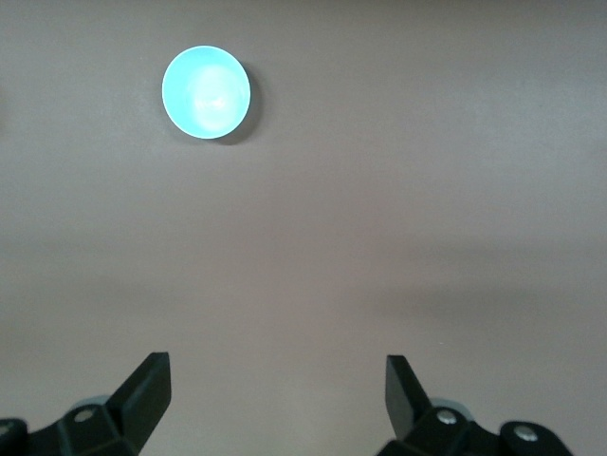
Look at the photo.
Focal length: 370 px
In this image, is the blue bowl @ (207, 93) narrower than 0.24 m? Yes
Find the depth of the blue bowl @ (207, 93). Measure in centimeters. The blue bowl @ (207, 93) sits 52.9 cm from the camera.
